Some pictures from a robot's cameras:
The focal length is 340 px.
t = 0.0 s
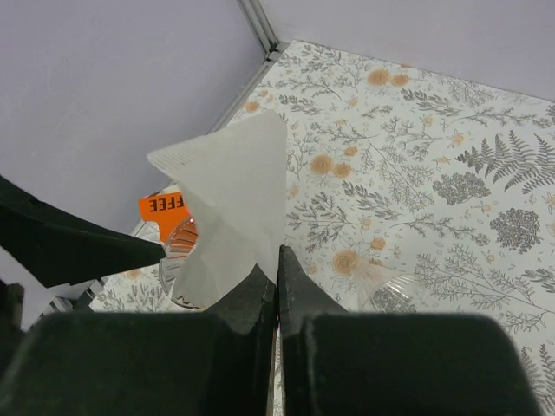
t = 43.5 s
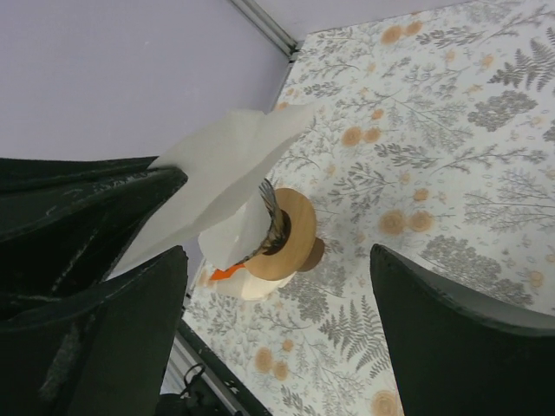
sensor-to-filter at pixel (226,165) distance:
153 mm
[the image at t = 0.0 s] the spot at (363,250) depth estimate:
508 mm
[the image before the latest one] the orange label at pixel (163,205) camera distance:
590 mm
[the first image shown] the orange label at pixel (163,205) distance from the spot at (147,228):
120 mm
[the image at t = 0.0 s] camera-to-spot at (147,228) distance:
682 mm
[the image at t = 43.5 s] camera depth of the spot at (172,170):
160 mm
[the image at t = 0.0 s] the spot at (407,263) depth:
478 mm
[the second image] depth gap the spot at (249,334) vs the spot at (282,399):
89 mm
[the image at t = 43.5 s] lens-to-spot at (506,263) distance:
376 mm
